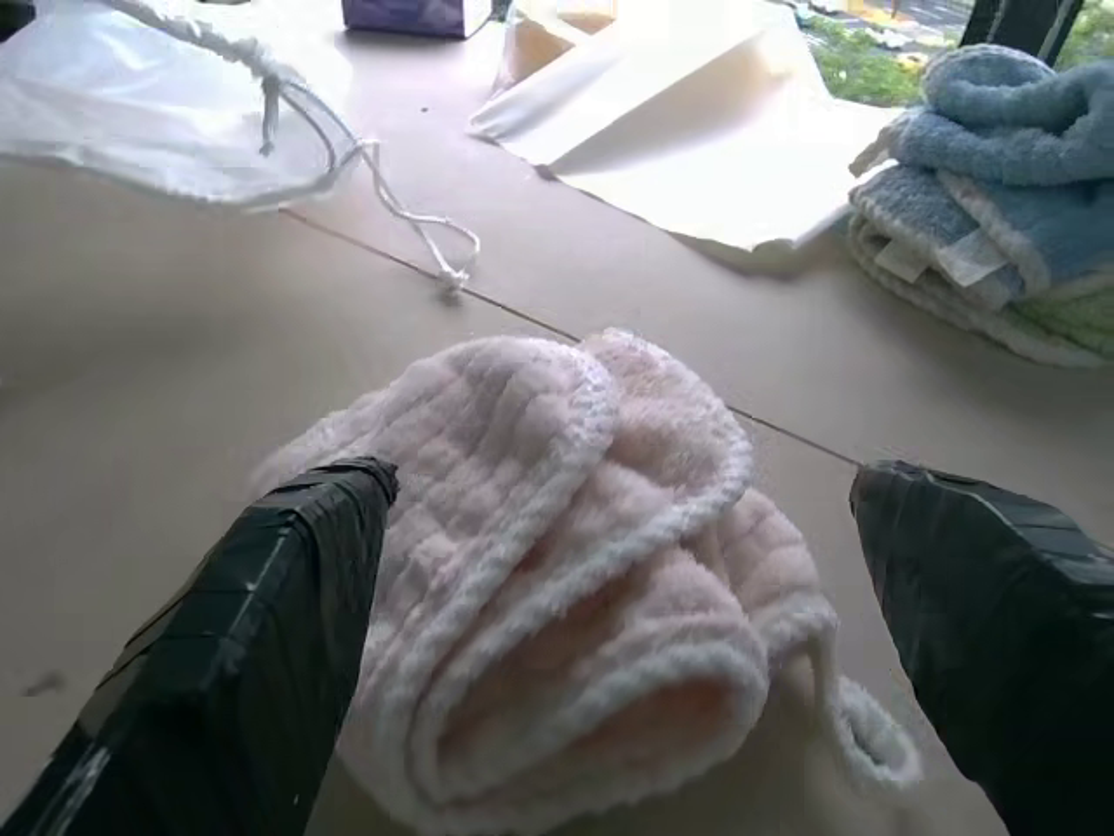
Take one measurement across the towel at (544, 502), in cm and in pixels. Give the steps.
Real span ~ 12.1 cm
Opposite edges: (490, 338), (642, 797)
Span in the image = sqrt((642 - 490)**2 + (797 - 338)**2) = 484 px
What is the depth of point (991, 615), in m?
0.07
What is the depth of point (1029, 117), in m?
0.28
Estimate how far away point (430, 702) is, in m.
0.13
